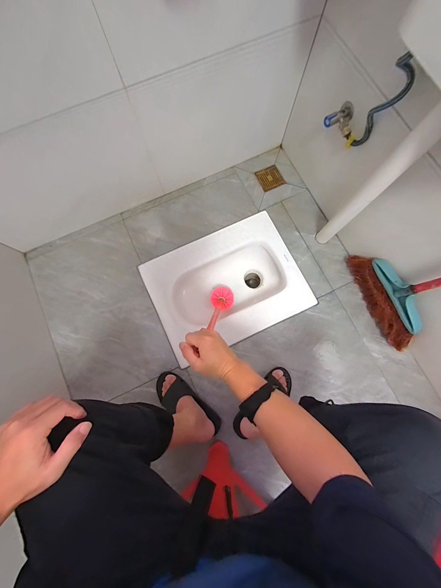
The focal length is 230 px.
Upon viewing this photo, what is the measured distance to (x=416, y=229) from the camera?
2.101 feet

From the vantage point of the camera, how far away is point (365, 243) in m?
0.807

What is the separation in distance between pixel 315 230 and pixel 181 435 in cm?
83.3

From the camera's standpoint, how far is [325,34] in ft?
1.982

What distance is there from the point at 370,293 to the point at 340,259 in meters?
0.172

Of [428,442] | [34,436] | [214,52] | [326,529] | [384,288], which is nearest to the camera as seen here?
[326,529]

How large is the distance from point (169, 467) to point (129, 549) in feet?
1.465

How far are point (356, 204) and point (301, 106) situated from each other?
41.7 cm

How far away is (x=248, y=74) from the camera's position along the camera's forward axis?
25.27 inches

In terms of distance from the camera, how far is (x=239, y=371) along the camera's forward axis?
429mm

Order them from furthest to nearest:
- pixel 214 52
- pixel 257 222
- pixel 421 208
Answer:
pixel 257 222 → pixel 421 208 → pixel 214 52

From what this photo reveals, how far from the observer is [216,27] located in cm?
51.8

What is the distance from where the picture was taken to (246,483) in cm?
60.8

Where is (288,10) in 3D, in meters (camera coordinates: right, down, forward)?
(0.160, -0.671, 0.539)

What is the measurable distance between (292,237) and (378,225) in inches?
10.89

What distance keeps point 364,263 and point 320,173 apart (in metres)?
0.374

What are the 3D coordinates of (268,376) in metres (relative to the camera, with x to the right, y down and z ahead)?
(0.157, 0.272, 0.749)

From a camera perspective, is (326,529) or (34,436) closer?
(326,529)

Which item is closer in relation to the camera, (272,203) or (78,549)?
(78,549)

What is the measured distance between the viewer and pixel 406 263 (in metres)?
0.684

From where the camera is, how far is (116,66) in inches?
19.34

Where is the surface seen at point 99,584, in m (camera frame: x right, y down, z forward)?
(-0.157, 0.376, 0.295)

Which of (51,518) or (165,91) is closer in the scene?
(51,518)
